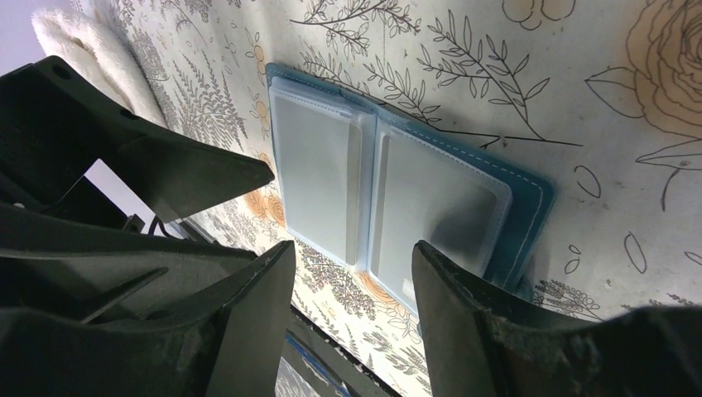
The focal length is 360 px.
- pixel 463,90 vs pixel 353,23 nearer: pixel 463,90
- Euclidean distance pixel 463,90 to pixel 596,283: 77 millimetres
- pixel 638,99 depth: 88 millimetres
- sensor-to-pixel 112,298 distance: 134 millimetres
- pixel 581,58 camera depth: 93 millimetres
